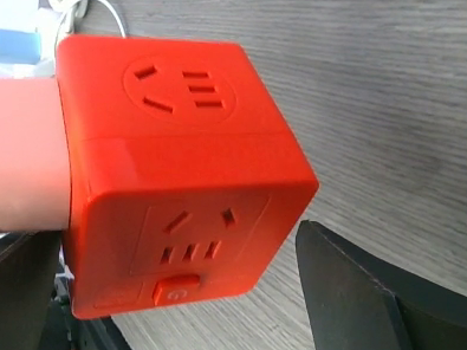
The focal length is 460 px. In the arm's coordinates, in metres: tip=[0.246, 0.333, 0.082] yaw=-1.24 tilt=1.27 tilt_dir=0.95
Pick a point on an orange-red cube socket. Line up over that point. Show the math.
Orange-red cube socket: pixel (194, 181)
Where the gripper would land: (326, 226)
Error right in the picture ≈ 0.045 m (measured parallel to the ground, though from here the point appears left of the landing spot)
Error up in the picture ≈ 0.016 m
Picture right, in the arm's axes = (cos(yaw), sin(yaw)) = (cos(-1.24), sin(-1.24)) = (0.325, -0.946)
Picture up, in the arm's axes = (-sin(yaw), cos(yaw)) = (0.946, 0.325)
Move = error right · picture right + error up · picture up = 0.045 · (0.325, -0.946) + 0.016 · (0.946, 0.325) = (0.030, -0.037) m
New position = tip + move = (0.246, 0.333) + (0.030, -0.037) = (0.276, 0.296) m
Distance to move = √(0.030² + (-0.037)²) = 0.048 m
Lined up to begin with (within 0.02 m)? 0.048 ≥ 0.02, so no
